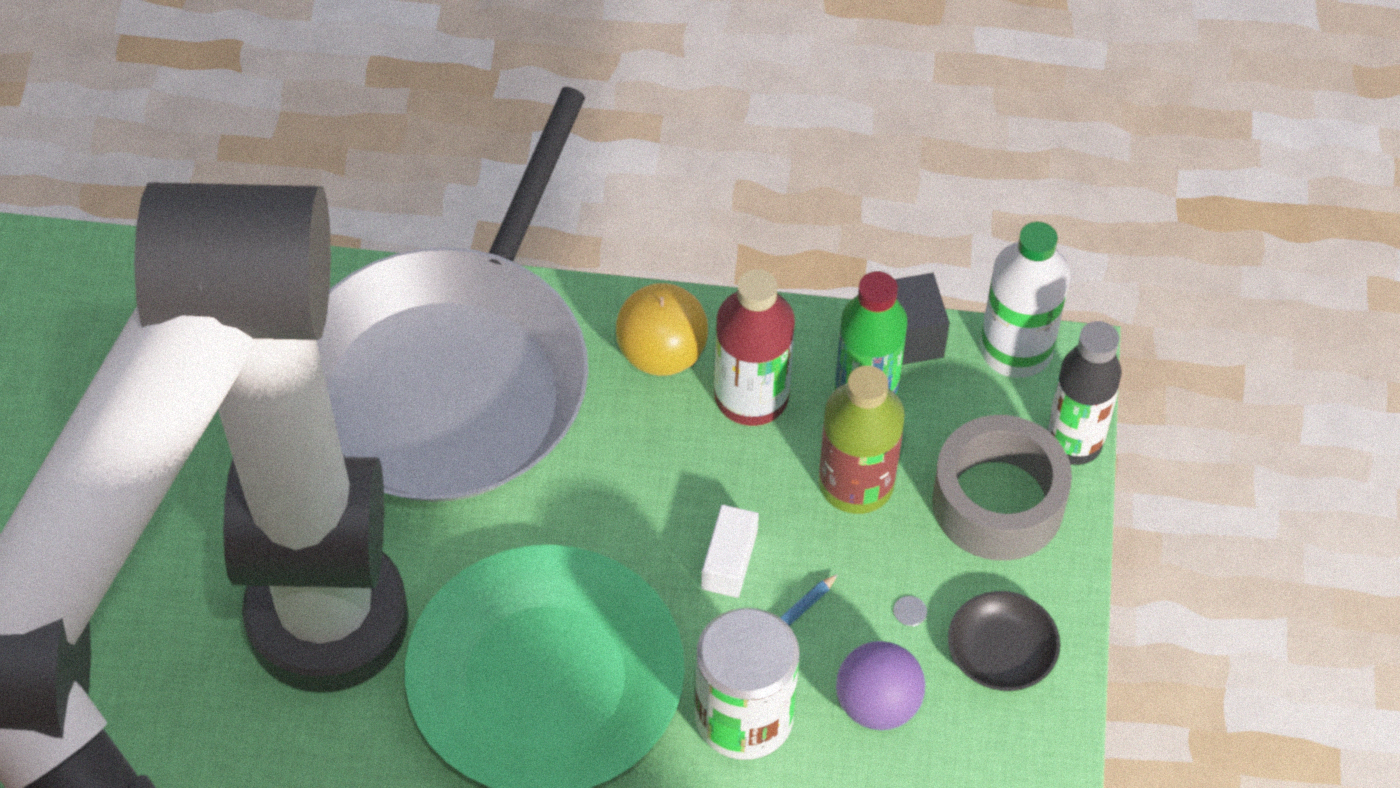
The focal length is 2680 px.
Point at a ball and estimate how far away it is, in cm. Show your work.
Pixel: (880, 685)
Edge pixels: (836, 685), (924, 685)
Size in pixels = 924 - 836 = 88 px
True size ~ 6.5 cm
Depth = focal length * true size / size in pixels = 2680 * 6.5 / 88 = 198.0 cm
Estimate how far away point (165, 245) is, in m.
1.576
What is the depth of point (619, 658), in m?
2.049
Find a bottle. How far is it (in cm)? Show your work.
Pixel: (754, 351)
Edge pixels: (715, 346), (792, 348)
Size in pixels = sqrt((792 - 715)**2 + (348 - 346)**2) = 77 px
True size ~ 6.0 cm
Depth = focal length * true size / size in pixels = 2680 * 6.0 / 77 = 208.8 cm
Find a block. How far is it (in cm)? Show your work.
Pixel: (729, 551)
Edge pixels: (718, 592), (741, 509)
Size in pixels = sqrt((741 - 718)**2 + (592 - 509)**2) = 86 px
True size ~ 6.8 cm
Depth = focal length * true size / size in pixels = 2680 * 6.8 / 86 = 211.9 cm
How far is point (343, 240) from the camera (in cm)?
321.4
